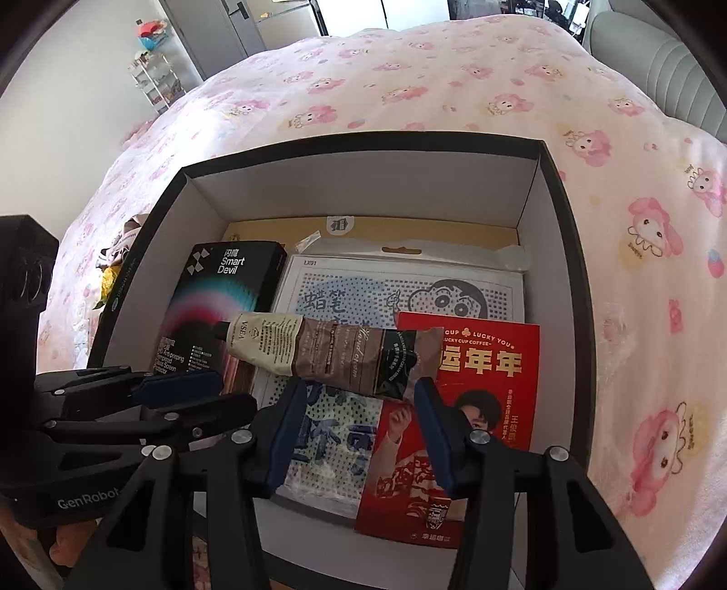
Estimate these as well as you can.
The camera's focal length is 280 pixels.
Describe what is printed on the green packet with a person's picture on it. That packet is red, not green
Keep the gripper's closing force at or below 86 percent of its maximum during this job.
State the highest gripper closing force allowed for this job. 86 percent of maximum
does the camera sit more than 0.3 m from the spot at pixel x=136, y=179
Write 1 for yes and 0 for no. 1
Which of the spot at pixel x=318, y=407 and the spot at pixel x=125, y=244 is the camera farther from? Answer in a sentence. The spot at pixel x=125, y=244, it's more distant.
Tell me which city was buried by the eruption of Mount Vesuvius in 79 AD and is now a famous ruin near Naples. The Roman city of Pompeii was buried by that eruption.
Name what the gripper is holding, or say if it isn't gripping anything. Not gripping anything
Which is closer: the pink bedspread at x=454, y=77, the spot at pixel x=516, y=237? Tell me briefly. Should be the spot at pixel x=516, y=237.
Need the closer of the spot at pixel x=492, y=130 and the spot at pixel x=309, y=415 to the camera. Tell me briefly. Going with the spot at pixel x=309, y=415.
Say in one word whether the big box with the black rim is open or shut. Open
